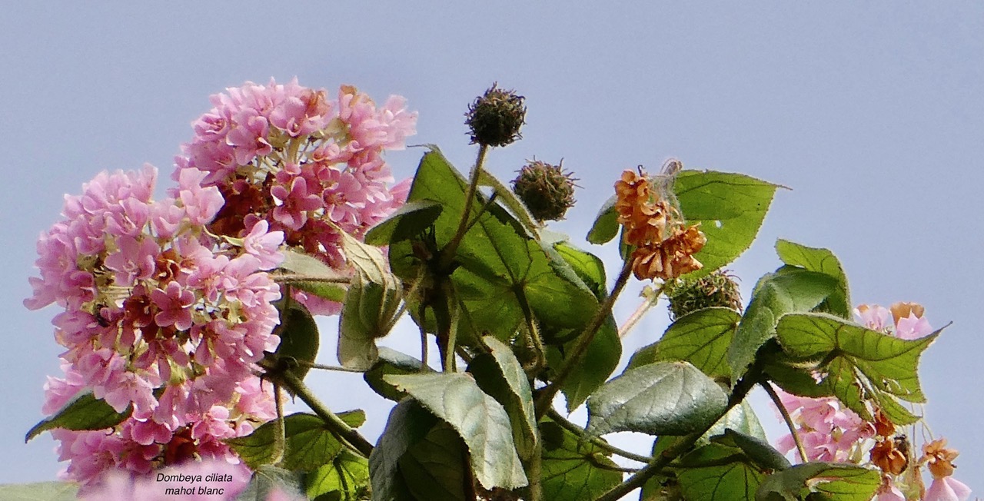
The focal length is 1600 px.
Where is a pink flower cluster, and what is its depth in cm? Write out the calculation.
Location: (157, 320)
Endpoints: (143, 169), (169, 462)
Size in the image = √((169 - 143)² + (462 - 169)²) = 294 px
Actual size ≈ 10.5 cm
Depth = focal length · actual size / size in the image = 1600 · 10.5 / 294 = 57.1 cm
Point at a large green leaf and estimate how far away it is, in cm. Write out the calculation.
Location: (492, 262)
Endpoints: (411, 187), (579, 326)
Size in the image = √((579 - 411)² + (326 - 187)²) = 218 px
Actual size ≈ 8.9 cm
Depth = focal length · actual size / size in the image = 1600 · 8.9 / 218 = 65.3 cm
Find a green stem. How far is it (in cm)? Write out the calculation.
Location: (583, 342)
Endpoints: (537, 416), (629, 261)
Size in the image = √((629 - 537)² + (416 - 261)²) = 180 px
Actual size ≈ 7.0 cm
Depth = focal length · actual size / size in the image = 1600 · 7.0 / 180 = 62.2 cm
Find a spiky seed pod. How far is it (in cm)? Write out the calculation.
Location: (703, 293)
Endpoints: (669, 300), (737, 288)
Size in the image = √((737 - 669)² + (300 - 288)²) = 69 px
Actual size ≈ 3.0 cm
Depth = focal length · actual size / size in the image = 1600 · 3.0 / 69 = 69.6 cm
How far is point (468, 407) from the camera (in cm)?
54.9
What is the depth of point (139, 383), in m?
0.577
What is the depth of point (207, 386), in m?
0.581
